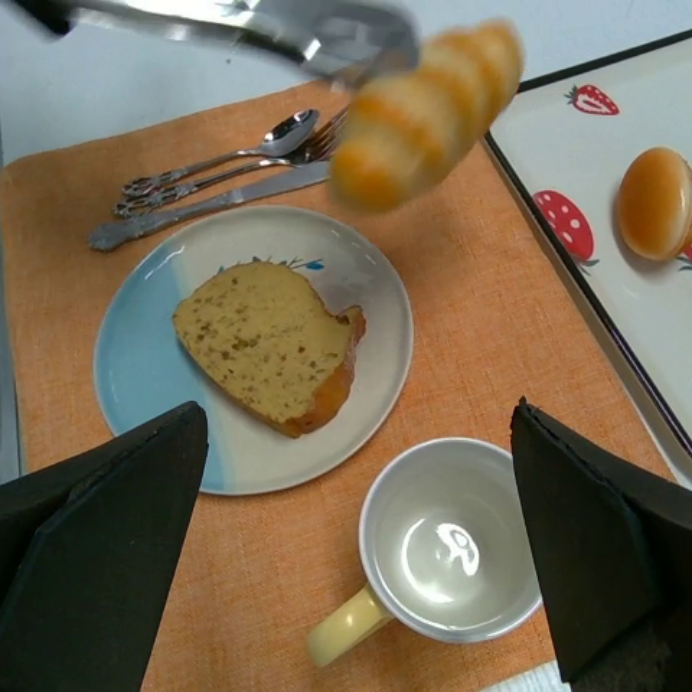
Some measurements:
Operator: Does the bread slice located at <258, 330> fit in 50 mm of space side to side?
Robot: No
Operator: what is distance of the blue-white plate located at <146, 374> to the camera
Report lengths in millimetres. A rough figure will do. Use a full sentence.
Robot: From where the picture was taken, the blue-white plate located at <146, 374> is about 369 mm away.
